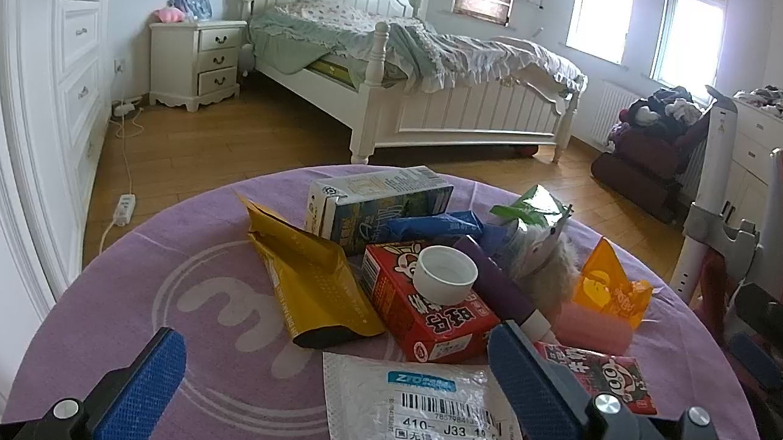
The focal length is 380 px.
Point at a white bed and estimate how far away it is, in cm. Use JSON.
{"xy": [407, 72], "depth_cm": 149.7}
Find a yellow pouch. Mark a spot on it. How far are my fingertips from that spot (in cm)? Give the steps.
Where the fingertips would meet: pixel (337, 320), depth ≈ 13.1 cm
Yellow pouch: pixel (313, 287), depth ≈ 23.6 cm
Forward = object depth - fingertip depth = 23.6 - 13.1 = 10.5 cm
Right of the fingertips ≈ -1.6 cm
Down from the fingertips ≈ 0.6 cm
Distance = √(forward² + right² + down²) = √(10.5² + (-1.6)² + 0.6²) = 10.6 cm
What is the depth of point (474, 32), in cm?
358.0
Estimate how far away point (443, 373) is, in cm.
18.4
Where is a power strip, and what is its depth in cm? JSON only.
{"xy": [123, 209], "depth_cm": 125.3}
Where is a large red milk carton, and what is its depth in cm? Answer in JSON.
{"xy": [422, 310], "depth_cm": 20.4}
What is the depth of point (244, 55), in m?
2.694
